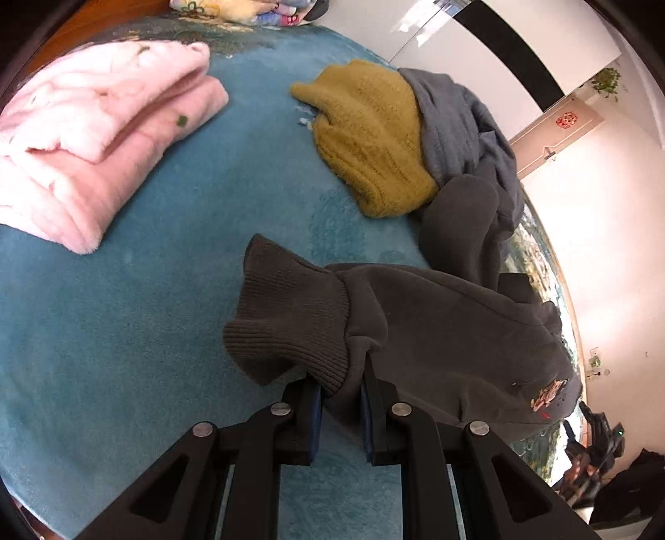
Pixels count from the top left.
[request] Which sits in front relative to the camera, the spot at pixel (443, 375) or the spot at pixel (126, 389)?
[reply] the spot at pixel (126, 389)
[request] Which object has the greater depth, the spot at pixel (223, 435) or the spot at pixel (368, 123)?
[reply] the spot at pixel (368, 123)
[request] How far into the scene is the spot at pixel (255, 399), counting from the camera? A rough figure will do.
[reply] about 134 millimetres
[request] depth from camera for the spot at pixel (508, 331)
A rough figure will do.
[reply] about 179 millimetres
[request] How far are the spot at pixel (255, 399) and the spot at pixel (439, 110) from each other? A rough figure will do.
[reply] about 406 millimetres
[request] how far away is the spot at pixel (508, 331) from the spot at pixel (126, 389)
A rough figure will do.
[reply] about 274 millimetres
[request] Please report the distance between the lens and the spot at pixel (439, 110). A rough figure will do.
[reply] about 277 millimetres
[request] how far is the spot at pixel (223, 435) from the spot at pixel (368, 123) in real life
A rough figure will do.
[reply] about 331 millimetres
